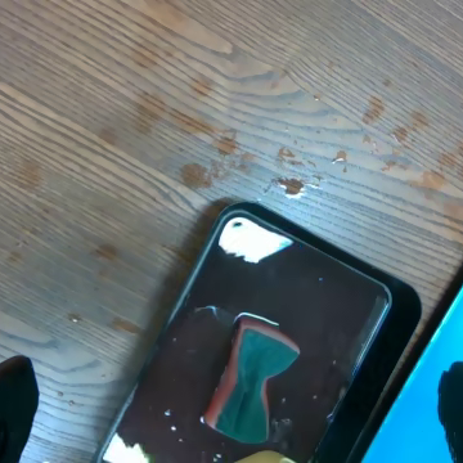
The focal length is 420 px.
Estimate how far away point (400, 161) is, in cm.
37.3
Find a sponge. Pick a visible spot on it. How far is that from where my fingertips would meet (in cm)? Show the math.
Where the fingertips would meet: pixel (234, 380), depth ≈ 9.5 cm
Sponge: pixel (265, 353), depth ≈ 35.0 cm
Forward = object depth − fingertip depth = 35.0 − 9.5 = 25.5 cm
Right of the fingertips ≈ 2.3 cm
Down from the fingertips ≈ 6.7 cm
Total distance = √(forward² + right² + down²) = √(25.5² + 2.3² + 6.7²) = 26.5 cm
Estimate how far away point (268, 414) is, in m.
0.359
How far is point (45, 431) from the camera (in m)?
0.343
